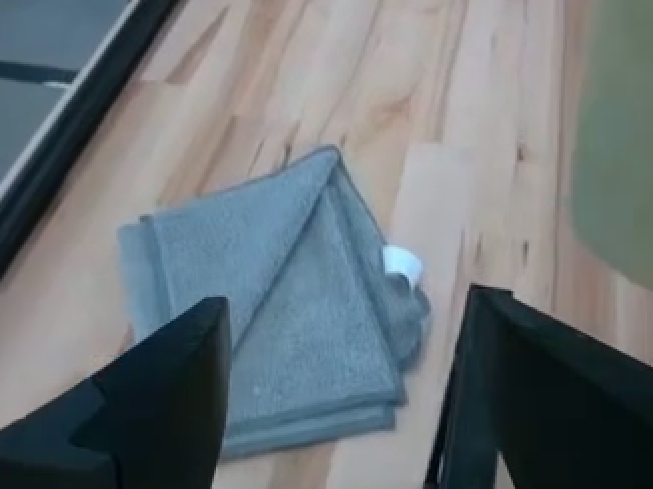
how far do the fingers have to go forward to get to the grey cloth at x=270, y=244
9.9 inches
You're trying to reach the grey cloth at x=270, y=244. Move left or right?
left
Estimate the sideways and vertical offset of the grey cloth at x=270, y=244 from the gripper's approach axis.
left 0.8 inches; down 3.7 inches
